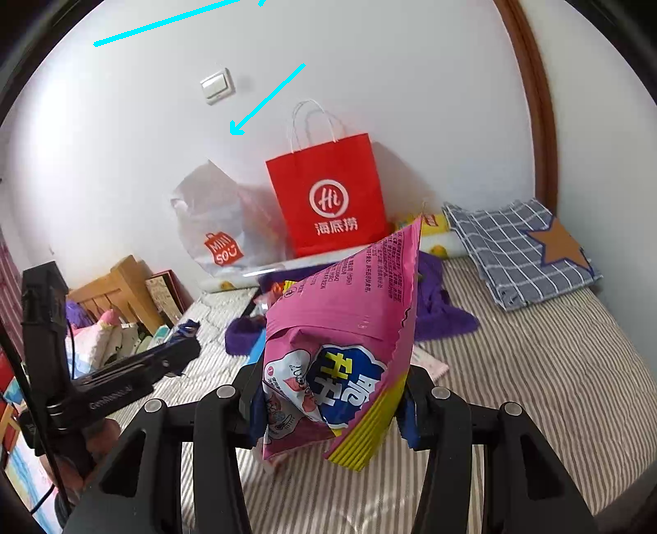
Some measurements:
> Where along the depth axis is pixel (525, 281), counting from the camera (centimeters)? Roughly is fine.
roughly 33 cm
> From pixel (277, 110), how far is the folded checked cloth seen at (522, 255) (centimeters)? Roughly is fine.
roughly 62 cm
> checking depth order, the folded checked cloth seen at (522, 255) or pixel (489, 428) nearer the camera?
pixel (489, 428)
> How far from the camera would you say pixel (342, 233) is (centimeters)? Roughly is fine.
roughly 56 cm
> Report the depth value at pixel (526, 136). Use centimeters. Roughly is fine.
roughly 43 cm
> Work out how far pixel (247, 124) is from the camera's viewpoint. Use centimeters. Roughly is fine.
roughly 53 cm
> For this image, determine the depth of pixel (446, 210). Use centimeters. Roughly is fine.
roughly 50 cm
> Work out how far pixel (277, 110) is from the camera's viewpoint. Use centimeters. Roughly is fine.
roughly 50 cm
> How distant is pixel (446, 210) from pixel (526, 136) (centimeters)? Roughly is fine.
roughly 35 cm
